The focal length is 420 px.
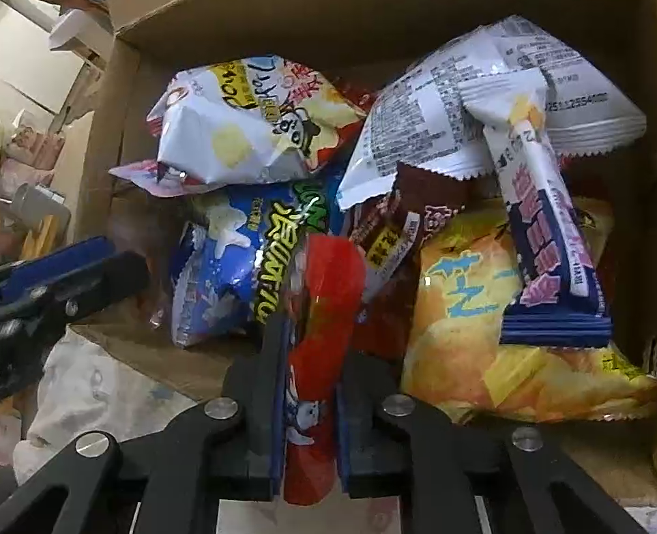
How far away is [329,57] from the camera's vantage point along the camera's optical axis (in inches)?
8.84

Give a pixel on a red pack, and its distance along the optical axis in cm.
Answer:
[320, 347], 9.2 cm

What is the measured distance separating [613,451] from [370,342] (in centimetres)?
9.7

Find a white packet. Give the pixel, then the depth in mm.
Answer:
(440, 108), 129 mm

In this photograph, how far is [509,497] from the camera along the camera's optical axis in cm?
6.2

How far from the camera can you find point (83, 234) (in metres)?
0.210

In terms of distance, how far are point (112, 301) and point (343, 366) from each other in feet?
0.333

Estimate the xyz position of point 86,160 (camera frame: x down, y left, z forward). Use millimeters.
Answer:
(-58, 137, 205)

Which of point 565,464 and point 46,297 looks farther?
point 46,297

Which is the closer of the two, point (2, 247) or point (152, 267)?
point (152, 267)

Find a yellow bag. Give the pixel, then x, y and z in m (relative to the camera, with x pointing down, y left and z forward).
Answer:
(497, 347), at (0.021, -0.043, 0.099)

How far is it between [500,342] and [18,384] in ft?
0.430

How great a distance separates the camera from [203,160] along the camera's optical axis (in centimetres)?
16.2

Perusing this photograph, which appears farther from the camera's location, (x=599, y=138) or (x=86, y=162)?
(x=86, y=162)

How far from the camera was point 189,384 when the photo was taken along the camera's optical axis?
162 millimetres

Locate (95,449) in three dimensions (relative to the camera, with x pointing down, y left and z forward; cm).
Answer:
(3.6, 4.3, 6.5)

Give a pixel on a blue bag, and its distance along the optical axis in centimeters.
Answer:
(232, 271), 17.6 centimeters

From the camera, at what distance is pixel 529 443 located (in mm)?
69

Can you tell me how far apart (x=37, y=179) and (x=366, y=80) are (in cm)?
218.1

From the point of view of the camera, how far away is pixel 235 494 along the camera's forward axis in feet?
0.235

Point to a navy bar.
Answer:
(553, 258)

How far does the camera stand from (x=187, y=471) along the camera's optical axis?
6.3 centimetres
